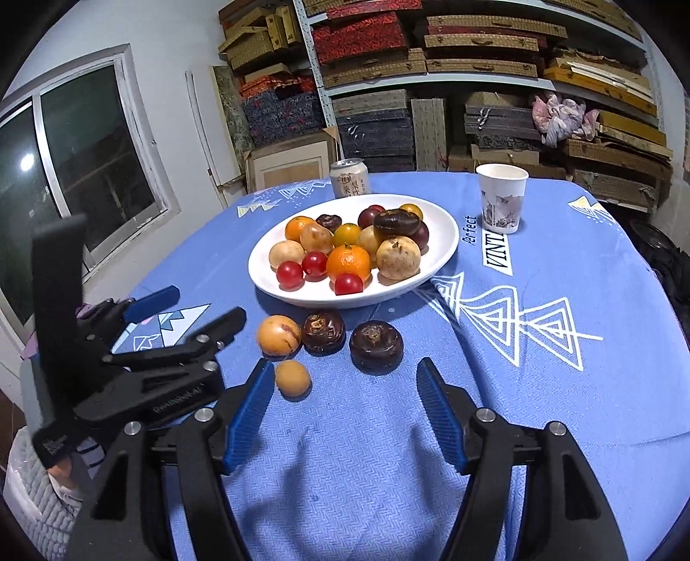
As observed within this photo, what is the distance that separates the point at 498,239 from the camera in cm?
30.8

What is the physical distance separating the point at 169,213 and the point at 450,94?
5.297 ft

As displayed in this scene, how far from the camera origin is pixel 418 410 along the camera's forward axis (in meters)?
0.170

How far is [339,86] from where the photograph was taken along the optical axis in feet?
3.474

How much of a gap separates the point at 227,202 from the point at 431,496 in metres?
1.741

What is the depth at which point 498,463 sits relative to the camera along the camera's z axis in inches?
2.09

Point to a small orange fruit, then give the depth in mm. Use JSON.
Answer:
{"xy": [293, 378], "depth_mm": 190}

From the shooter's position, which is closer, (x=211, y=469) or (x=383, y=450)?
(x=211, y=469)

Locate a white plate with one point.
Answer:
[444, 248]

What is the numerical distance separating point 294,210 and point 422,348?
0.421 metres

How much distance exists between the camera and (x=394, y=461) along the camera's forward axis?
0.145 meters

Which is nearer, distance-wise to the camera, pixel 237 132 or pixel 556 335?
pixel 556 335

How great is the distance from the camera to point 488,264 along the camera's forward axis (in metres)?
0.267

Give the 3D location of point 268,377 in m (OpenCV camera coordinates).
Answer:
(-0.035, 0.037, 0.111)

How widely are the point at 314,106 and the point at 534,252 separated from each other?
1.450 metres

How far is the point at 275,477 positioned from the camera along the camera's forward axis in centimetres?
14.9

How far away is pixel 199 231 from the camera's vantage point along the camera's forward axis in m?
0.579

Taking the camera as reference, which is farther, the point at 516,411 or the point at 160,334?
the point at 160,334

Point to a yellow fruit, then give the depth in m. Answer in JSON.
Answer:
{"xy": [278, 335], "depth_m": 0.220}

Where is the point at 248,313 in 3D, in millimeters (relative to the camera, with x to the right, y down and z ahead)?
(-115, 22, 295)
